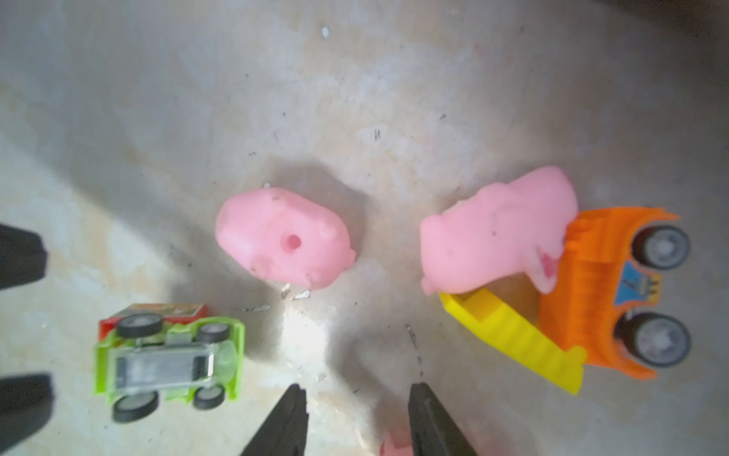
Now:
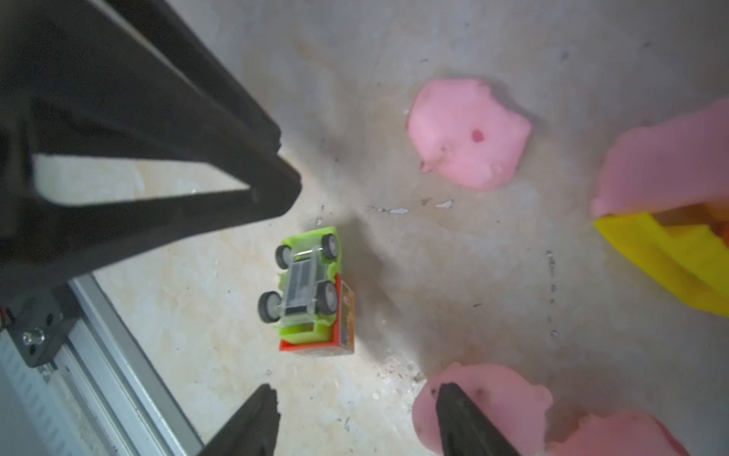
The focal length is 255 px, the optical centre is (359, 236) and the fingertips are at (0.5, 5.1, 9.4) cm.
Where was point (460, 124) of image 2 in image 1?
[268, 239]
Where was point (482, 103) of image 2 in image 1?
[282, 214]
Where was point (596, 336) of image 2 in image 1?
[468, 400]
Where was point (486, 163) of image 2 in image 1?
[303, 273]
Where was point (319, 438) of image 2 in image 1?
out of view
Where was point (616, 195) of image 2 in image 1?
[433, 277]
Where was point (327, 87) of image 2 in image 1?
[164, 191]
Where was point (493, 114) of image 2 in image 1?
[298, 222]
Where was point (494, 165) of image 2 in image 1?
[310, 274]
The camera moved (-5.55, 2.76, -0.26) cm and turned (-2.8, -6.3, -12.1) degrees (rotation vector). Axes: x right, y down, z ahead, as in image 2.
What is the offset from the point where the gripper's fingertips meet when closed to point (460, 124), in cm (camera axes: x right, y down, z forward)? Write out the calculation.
Same point in image 1: (268, 239)
Lens distortion: small
Without the rotation = (268, 239) rotated by (2.8, 6.3, 12.1) degrees = (301, 211)
Disparity in x = 301 − 460 = -159 px
Pixels from centre = 301 − 359 = -58 px
Depth = (focal length × move right − pixels from centre × move ahead) / disparity = (255 × (-5.55) − (-58) × (-0.26)) / (-159) = (-1415.25 − 15.08) / (-159) = -1430.33 / (-159) = 9.0 cm
Right of the camera ≈ 3.6 cm
Down from the camera ≈ -3.7 cm
Offset = (right, down, depth) − fingertips = (3.6, -3.7, 9.0) − (0.5, 5.1, 9.4) = (3.1, -8.8, -0.4) cm
If I closed now, would that point be between the fingertips? no
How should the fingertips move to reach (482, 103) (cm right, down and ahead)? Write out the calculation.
Same point in image 1: (282, 214)
Lens distortion: small
Without the rotation = (282, 214) rotated by (2.8, 6.3, 12.1) degrees = (319, 190)
Disparity in x = 319 − 482 = -163 px
Pixels from centre = 319 − 359 = -40 px
Depth = (focal length × move right − pixels from centre × move ahead) / disparity = (255 × (-5.55) − (-40) × (-0.26)) / (-163) = (-1415.25 − 10.4) / (-163) = -1425.65 / (-163) = 8.7 cm
Right of the camera ≈ 4.2 cm
Down from the camera ≈ -4.3 cm
Offset = (right, down, depth) − fingertips = (4.2, -4.3, 8.7) − (0.5, 5.1, 9.4) = (3.7, -9.4, -0.7) cm
If I closed now, would that point be between the fingertips? no
